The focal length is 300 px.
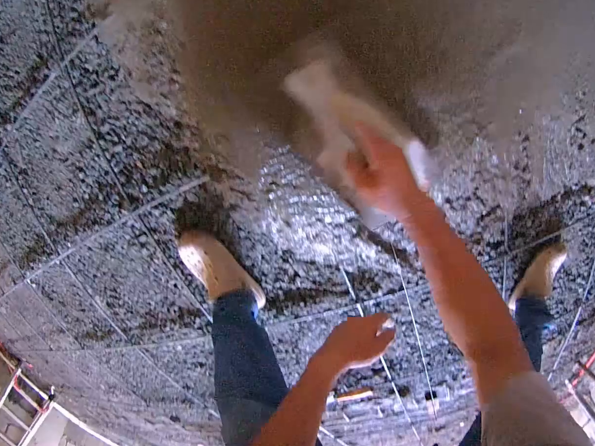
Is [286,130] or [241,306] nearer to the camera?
[286,130]

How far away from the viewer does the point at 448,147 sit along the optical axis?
1.461ft

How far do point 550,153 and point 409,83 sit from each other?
1.258 feet

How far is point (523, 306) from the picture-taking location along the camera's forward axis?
678mm

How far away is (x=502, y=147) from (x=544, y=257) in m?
0.41

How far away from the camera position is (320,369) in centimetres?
37.9

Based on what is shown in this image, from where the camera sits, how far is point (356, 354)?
1.292 feet

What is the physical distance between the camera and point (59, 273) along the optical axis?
0.81 metres

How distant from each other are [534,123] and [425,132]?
240mm

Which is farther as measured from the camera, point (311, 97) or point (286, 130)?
point (286, 130)

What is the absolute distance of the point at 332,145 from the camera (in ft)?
1.31

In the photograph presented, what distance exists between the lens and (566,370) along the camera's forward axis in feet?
3.57

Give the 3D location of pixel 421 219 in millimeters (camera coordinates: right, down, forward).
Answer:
(154, -4, 354)

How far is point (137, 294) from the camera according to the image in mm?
823

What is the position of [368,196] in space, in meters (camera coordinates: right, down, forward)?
(0.094, -0.035, 0.393)

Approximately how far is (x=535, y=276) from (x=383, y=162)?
0.65 m

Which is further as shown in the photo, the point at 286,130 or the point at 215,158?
the point at 215,158

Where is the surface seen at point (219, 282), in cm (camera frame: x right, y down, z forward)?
(-18.0, 13.8, 67.2)

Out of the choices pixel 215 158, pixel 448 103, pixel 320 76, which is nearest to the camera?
pixel 320 76

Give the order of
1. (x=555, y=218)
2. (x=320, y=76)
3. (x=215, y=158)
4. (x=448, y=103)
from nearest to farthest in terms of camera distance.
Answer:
(x=320, y=76)
(x=448, y=103)
(x=215, y=158)
(x=555, y=218)

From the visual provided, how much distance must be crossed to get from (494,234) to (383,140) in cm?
45.6

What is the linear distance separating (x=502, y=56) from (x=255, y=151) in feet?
1.47

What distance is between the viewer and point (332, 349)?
0.40 m
